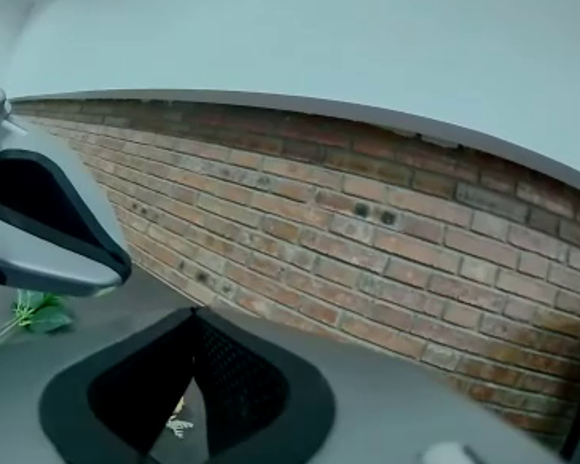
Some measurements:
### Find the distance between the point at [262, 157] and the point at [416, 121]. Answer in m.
0.432 meters.

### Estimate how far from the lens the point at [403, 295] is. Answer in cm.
65.6 centimeters.

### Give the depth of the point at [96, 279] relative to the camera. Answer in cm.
8.7 centimeters.

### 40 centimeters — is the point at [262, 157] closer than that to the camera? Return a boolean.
False

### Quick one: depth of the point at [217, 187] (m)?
0.758 meters.

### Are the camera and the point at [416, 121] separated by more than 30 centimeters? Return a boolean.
True

